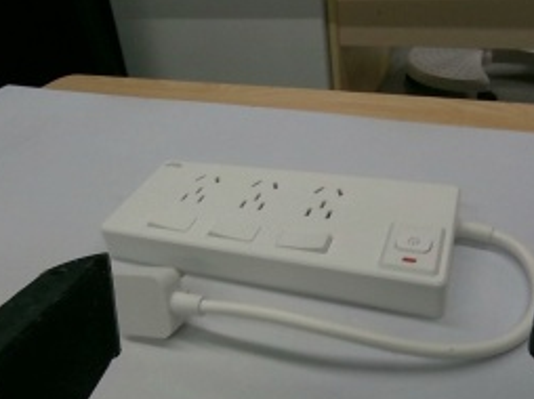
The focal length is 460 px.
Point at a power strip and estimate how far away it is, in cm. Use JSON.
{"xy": [341, 238], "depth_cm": 25.2}
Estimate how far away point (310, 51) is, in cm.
146.0
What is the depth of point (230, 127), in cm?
43.7
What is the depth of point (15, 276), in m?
0.305
